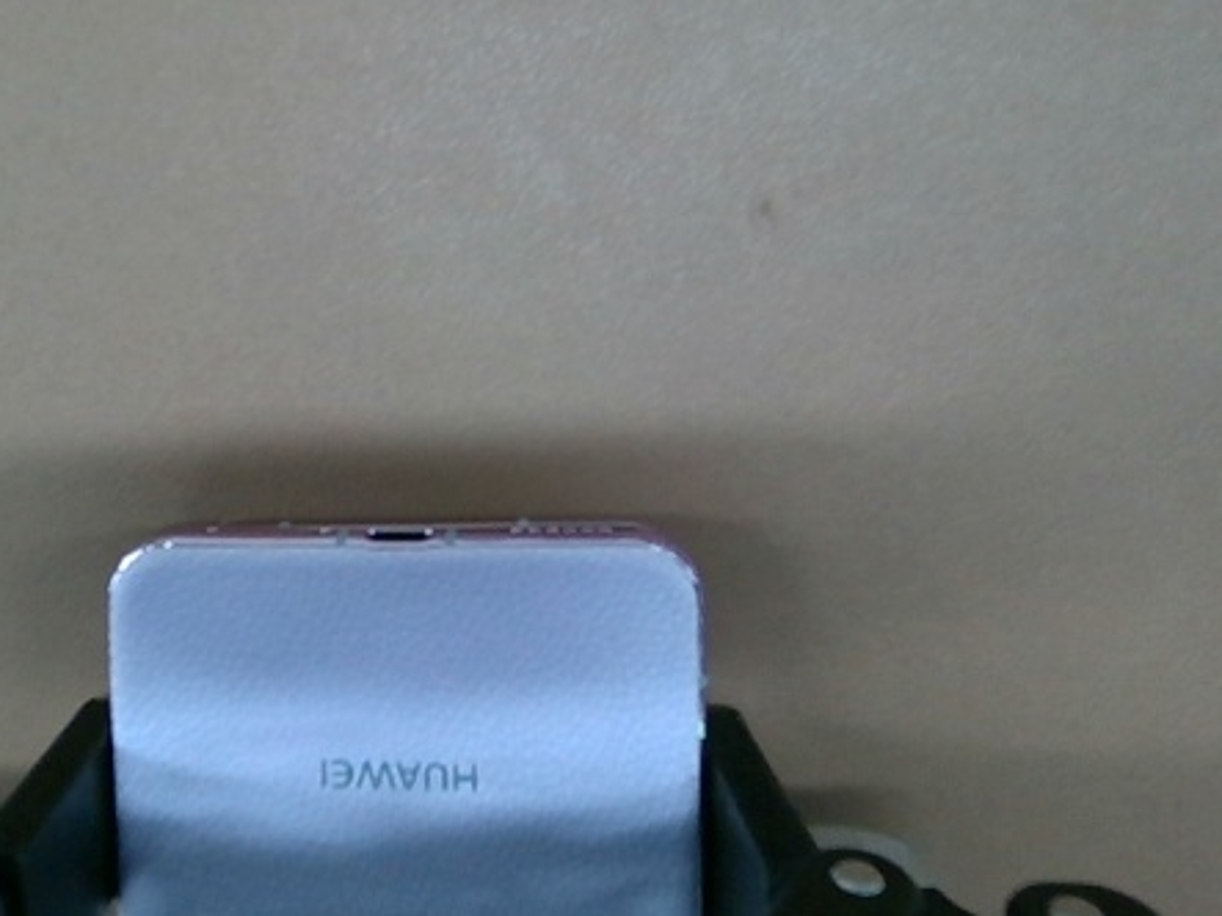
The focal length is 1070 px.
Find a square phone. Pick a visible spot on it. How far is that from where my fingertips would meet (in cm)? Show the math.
Where the fingertips would meet: at (413, 739), depth: about 16.4 cm
Square phone: at (406, 743), depth: about 12.8 cm
Forward = object depth - fingertip depth = 12.8 - 16.4 = -3.6 cm
Right of the fingertips: about 0.2 cm
Down from the fingertips: about -1.3 cm
Straight-line distance = sqrt(forward^2 + right^2 + down^2) = sqrt((-3.6)^2 + 0.2^2 + (-1.3)^2) = 3.8 cm
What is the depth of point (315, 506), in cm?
14.9
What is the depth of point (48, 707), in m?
0.152
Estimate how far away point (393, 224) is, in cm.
14.8
